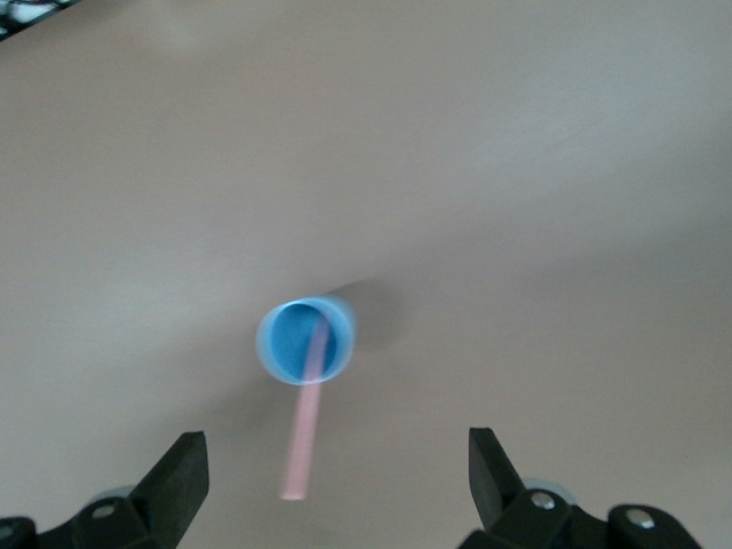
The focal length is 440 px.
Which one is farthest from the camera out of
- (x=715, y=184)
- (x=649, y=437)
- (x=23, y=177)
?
(x=23, y=177)

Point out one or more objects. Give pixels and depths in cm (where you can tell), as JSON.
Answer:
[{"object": "cup", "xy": [272, 344], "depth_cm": 39.8}, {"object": "chopstick", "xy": [303, 439]}]

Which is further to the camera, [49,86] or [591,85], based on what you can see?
[49,86]

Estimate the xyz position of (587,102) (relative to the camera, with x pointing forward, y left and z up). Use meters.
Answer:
(0.454, -0.226, 0.180)

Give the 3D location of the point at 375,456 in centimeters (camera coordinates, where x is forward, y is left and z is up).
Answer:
(51.4, -0.8, -21.1)

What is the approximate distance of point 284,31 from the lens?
0.477m

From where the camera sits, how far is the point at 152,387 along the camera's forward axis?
0.529 meters

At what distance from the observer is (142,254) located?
20.27 inches

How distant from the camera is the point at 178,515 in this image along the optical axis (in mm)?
125

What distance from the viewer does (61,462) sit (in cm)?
55.2

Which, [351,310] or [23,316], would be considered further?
[23,316]

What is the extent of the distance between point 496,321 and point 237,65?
1.322 ft

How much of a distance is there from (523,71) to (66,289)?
57.7cm

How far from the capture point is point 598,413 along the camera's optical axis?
0.489 metres

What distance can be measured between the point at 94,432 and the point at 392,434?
1.214 feet

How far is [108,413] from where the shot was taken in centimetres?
53.9

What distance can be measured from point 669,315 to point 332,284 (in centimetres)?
36.7

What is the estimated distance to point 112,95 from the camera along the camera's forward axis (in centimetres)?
50.1
